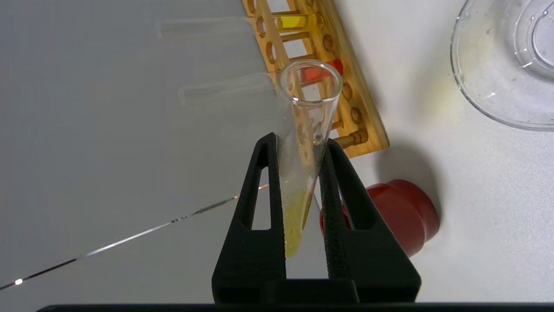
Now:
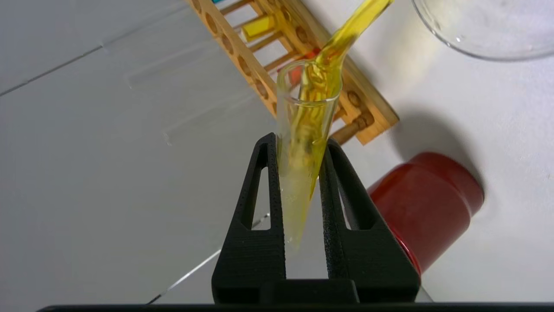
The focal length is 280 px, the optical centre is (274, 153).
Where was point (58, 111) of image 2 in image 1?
[44, 28]
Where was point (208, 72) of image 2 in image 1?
[216, 44]
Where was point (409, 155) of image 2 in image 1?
[386, 179]
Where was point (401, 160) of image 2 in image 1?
[377, 181]
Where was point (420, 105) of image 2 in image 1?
[412, 138]
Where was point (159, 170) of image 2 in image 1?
[140, 124]
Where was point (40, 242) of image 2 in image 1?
out of view
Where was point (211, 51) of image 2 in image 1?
[224, 25]
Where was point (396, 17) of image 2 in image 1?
[421, 59]
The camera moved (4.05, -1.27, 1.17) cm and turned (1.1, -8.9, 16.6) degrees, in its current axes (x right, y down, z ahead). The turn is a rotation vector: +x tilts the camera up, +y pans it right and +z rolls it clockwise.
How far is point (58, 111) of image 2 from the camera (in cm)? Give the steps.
Match in image 1: (44, 28)
Lens distortion: small
With the camera's turn undone = (44, 28) rotated by (-1.1, 8.9, -16.6) degrees = (88, 104)
Shift in x = 88 − 58 = 30 px
Pixels from centre = 88 − 274 = -186 px
Depth = (focal length × move right − pixels from centre × move ahead) ÷ shift = (280 × 4.05 − (-186) × 1.17) ÷ 30 = (1134 − (-217.62)) ÷ 30 = 1351.62 ÷ 30 = 45.1 cm
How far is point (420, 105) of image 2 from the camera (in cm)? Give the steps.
Match in image 1: (412, 138)
Lens distortion: small
With the camera's turn undone = (412, 138) rotated by (-1.1, 8.9, -16.6) degrees = (459, 93)
Shift in x = 459 − 420 = 39 px
Pixels from centre = 459 − 274 = 185 px
Depth = (focal length × move right − pixels from centre × move ahead) ÷ shift = (280 × 4.05 − 185 × 1.17) ÷ 39 = (1134 − 216.45) ÷ 39 = 917.55 ÷ 39 = 23.5 cm
